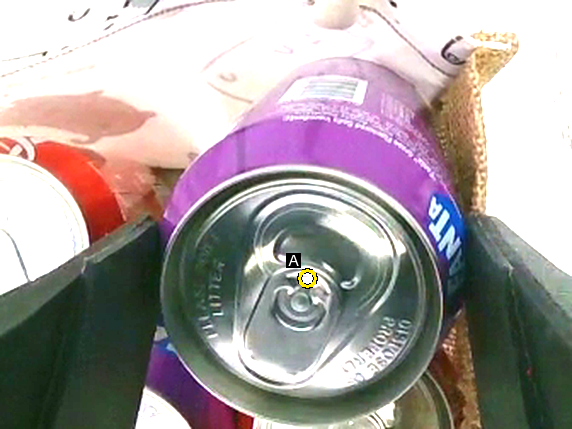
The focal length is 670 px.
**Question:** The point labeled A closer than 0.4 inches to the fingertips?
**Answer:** No.

